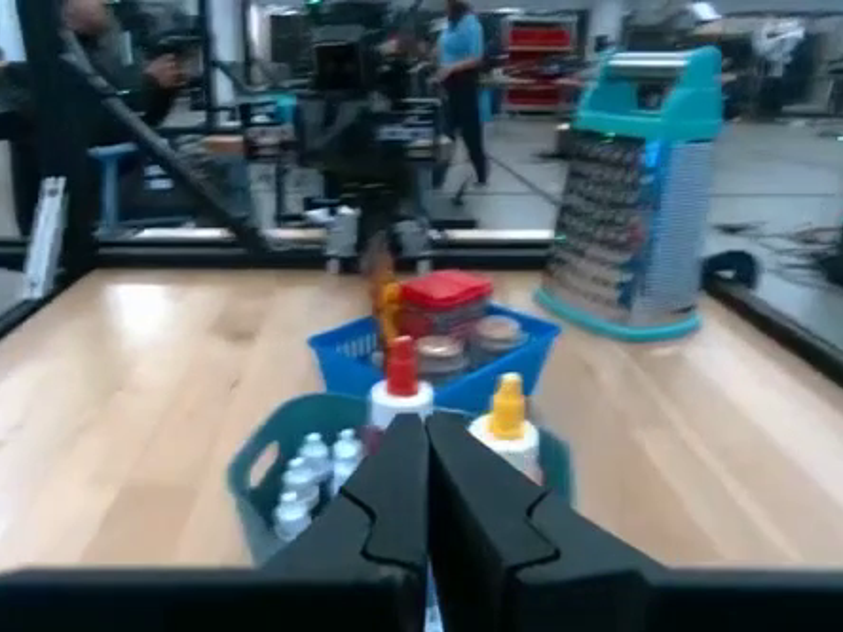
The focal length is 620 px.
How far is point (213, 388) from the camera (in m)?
0.48
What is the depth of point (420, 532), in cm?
6.6
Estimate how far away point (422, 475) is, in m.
0.08
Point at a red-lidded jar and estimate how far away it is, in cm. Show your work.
Location: (445, 297)
Edges: (401, 304), (487, 304)
Size in pixels = 487 - 401 = 86 px
Real size ≈ 6.2 cm
Depth = focal length × real size / size in pixels = 620 × 6.2 / 86 = 44.7 cm
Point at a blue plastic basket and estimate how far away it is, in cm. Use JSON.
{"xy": [337, 361], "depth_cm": 40.3}
